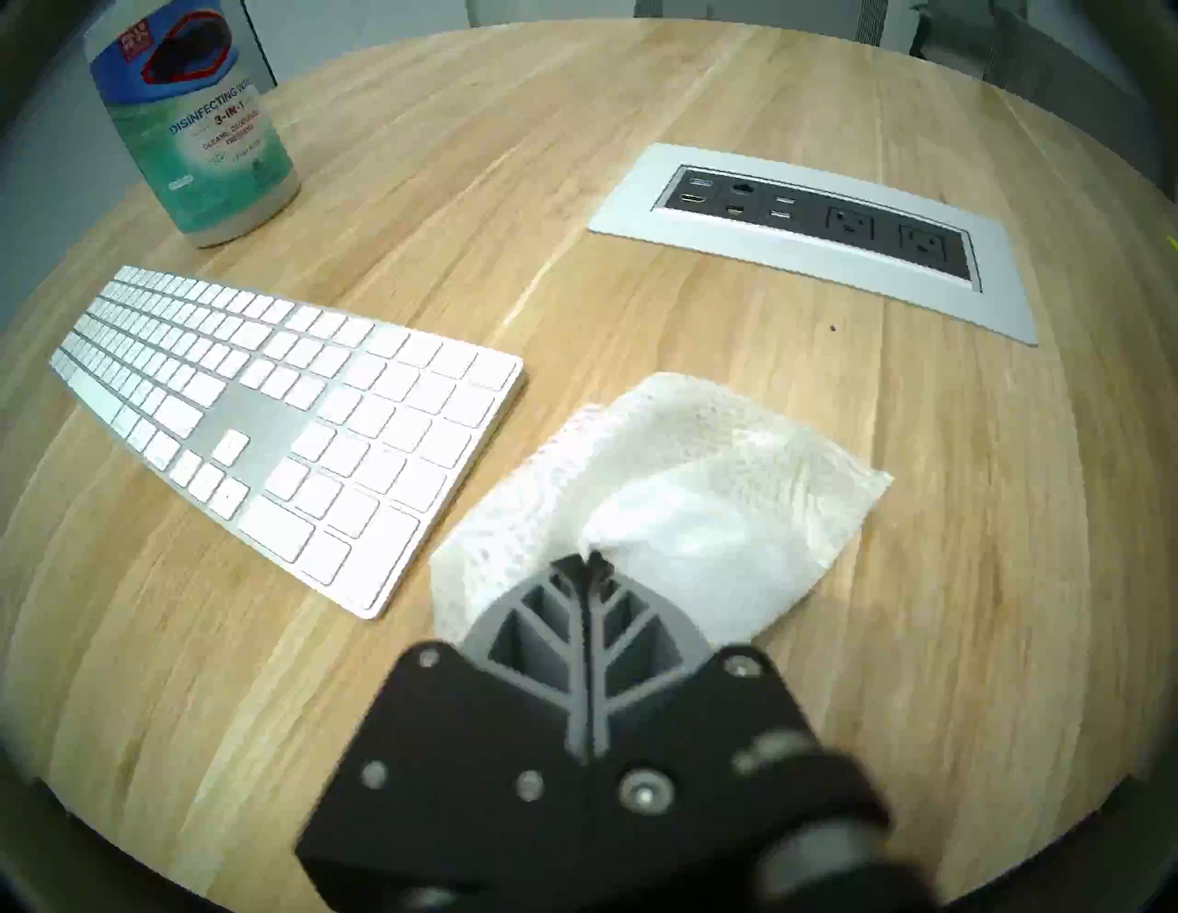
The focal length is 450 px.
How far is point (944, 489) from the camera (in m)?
0.147
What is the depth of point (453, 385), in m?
0.183
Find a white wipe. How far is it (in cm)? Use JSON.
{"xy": [713, 499], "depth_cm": 13.3}
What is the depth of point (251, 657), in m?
0.138
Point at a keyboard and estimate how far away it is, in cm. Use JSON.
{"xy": [320, 432], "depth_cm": 17.9}
